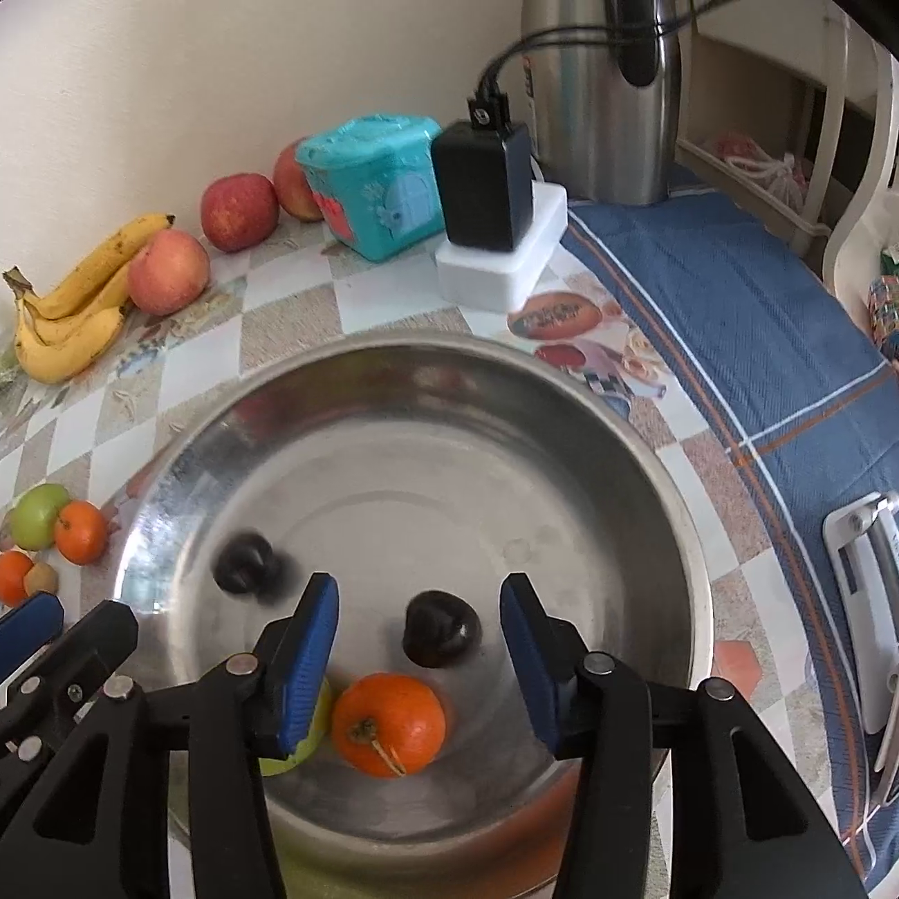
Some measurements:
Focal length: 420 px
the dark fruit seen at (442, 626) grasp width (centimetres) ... 2.6
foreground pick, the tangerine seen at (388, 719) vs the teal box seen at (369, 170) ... tangerine
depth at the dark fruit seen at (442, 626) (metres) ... 0.133
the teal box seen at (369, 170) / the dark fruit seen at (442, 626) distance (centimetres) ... 23.6
